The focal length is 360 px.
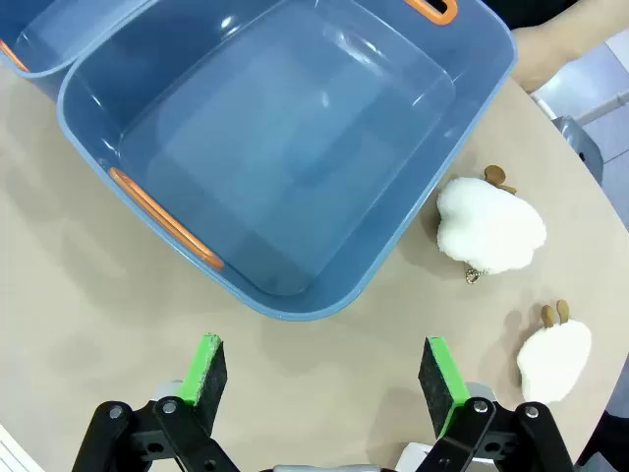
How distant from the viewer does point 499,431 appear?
93mm

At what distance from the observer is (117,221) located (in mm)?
236

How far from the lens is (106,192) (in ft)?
0.781

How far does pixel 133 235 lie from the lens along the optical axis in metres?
0.237

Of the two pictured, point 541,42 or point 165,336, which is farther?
point 541,42

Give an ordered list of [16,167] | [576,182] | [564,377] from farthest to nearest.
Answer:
[576,182] > [564,377] > [16,167]

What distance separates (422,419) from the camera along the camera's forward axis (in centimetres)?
25.1

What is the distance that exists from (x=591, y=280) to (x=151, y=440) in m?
0.416

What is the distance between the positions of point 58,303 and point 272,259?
0.171 m

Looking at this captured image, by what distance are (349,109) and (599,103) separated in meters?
2.435

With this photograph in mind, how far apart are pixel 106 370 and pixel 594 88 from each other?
2740mm

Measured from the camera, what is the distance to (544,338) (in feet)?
0.819

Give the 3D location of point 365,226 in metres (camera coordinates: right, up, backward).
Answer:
(0.034, 0.011, -0.240)

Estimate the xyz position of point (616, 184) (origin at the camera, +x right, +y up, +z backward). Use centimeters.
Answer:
(175.4, 34.1, -151.9)

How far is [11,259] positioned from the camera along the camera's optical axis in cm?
21.4

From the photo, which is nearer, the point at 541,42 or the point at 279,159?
the point at 279,159

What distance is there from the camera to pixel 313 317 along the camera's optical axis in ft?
0.516

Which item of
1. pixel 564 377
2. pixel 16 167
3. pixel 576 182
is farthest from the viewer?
pixel 576 182

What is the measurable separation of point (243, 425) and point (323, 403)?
0.061 m

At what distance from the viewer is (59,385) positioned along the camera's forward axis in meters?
0.208

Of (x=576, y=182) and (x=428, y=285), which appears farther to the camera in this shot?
(x=576, y=182)

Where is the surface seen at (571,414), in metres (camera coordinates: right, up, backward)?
(0.276, -0.185, -0.281)

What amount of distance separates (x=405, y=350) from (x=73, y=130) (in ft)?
0.869
